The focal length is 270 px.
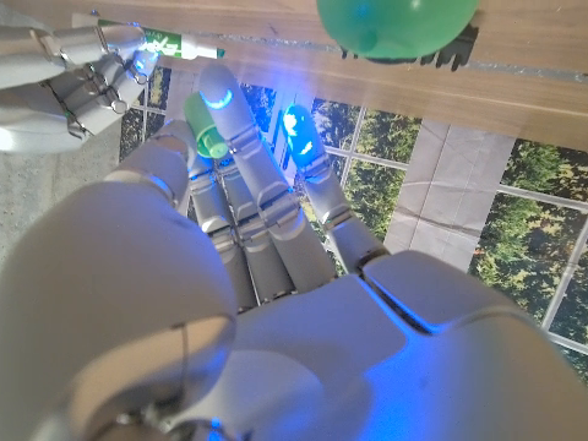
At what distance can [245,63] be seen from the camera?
501 millimetres

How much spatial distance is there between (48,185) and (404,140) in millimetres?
991

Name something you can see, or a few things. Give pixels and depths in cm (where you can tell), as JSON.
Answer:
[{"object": "cap", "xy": [207, 123]}, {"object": "marker", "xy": [158, 45], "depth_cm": 23.9}]

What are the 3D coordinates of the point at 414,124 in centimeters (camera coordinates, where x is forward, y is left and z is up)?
(54.6, -22.6, 16.7)

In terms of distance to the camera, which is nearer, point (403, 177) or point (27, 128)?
point (27, 128)

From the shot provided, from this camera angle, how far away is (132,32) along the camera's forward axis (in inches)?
8.40

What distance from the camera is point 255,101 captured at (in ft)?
2.231

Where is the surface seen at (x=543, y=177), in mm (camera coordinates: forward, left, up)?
(479, -398, 64)

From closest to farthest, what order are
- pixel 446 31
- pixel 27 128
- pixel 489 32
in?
pixel 446 31 → pixel 27 128 → pixel 489 32

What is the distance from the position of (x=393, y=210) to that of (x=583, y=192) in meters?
0.268

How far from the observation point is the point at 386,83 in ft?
1.345

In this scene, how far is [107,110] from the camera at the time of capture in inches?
9.53

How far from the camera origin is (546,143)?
1.555 feet

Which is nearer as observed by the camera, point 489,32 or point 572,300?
point 489,32

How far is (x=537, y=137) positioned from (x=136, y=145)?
1017mm

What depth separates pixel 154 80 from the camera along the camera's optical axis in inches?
32.73

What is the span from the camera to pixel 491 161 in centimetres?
50.4

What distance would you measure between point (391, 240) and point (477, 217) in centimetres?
14.6
